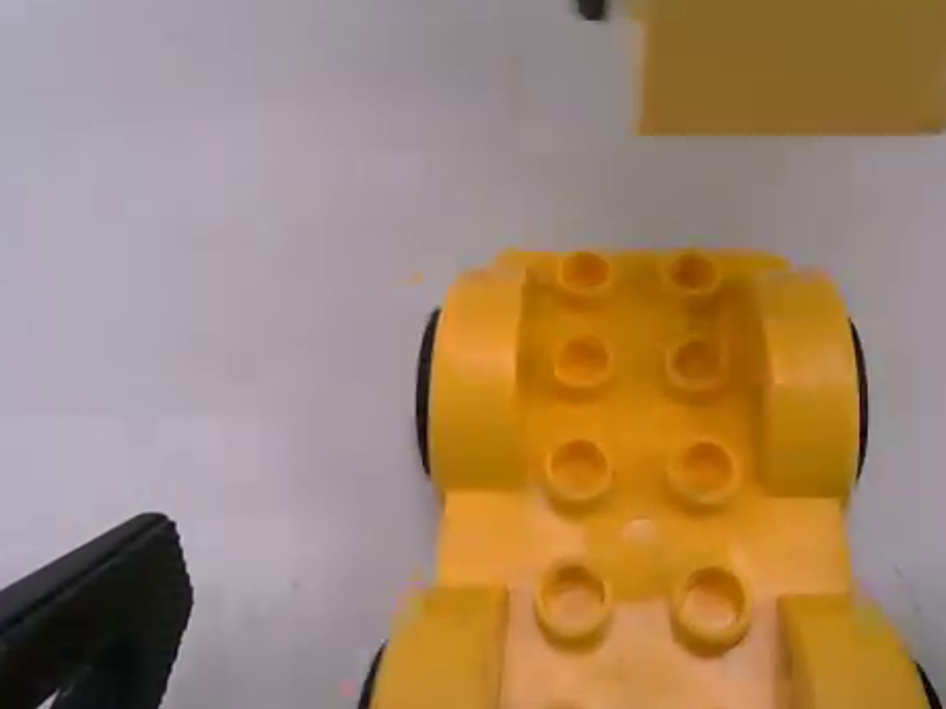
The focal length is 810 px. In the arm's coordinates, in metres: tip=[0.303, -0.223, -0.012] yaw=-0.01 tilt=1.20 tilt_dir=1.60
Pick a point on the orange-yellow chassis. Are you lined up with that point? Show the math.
Orange-yellow chassis: pixel (642, 468)
Spot straight below the gripper: (579, 564)
Offset right in the image ≈ 0.008 m
Offset up in the image ≈ 0.013 m
Image right, in the arm's axes = (cos(yaw), sin(yaw)) = (cos(-0.01), sin(-0.01)) = (1.000, -0.010)
Image up, in the arm's axes = (-sin(yaw), cos(yaw)) = (0.010, 1.000)
Move = offset right * image right + offset up * image up = 0.008 * (1.000, -0.010) + 0.013 * (0.010, 1.000) = (0.008, 0.013) m
Goal = tip + move = (0.303, -0.223) + (0.008, 0.013) = (0.311, -0.210) m
Length of the move = sqrt(0.008^2 + 0.013^2) = 0.015 m
Lined up (within 0.02 m)? 0.015 < 0.02, so yes
